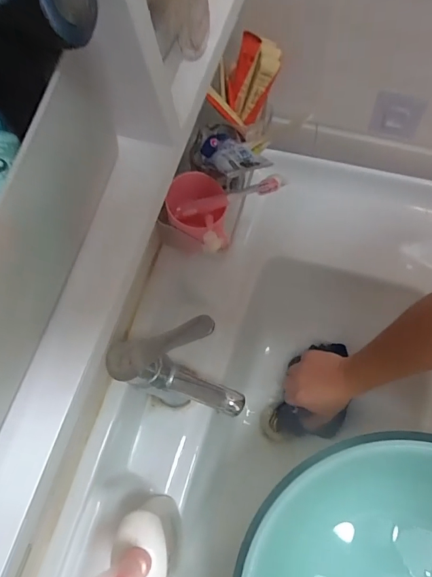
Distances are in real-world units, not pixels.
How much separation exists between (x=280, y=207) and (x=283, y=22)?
0.761 feet

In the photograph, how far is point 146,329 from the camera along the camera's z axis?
597mm

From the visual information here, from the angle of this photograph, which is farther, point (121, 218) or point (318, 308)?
point (318, 308)

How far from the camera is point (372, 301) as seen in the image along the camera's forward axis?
24.97 inches

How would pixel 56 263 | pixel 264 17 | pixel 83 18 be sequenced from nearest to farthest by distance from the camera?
pixel 83 18, pixel 56 263, pixel 264 17

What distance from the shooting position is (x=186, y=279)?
0.61 m

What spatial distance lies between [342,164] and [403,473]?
458 millimetres

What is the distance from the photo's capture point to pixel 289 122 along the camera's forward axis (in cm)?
64.2

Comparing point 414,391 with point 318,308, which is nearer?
point 414,391

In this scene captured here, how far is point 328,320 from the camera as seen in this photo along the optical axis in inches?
26.26

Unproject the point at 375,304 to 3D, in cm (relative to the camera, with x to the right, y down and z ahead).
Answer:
(26.3, 2.9, 63.5)

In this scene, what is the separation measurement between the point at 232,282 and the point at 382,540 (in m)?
0.41

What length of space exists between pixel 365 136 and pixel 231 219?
0.897 feet

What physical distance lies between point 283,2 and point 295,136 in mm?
173

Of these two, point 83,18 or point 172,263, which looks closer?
point 83,18

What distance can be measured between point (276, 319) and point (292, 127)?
30.0 centimetres

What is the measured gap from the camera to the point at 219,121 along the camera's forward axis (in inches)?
21.81

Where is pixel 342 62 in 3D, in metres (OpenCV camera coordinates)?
(0.175, -0.303, 0.575)

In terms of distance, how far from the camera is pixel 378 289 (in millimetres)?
621

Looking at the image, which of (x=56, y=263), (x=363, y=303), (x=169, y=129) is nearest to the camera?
(x=56, y=263)

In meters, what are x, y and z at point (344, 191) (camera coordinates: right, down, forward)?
(0.207, -0.150, 0.642)

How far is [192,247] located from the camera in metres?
0.58

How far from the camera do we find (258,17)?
535mm
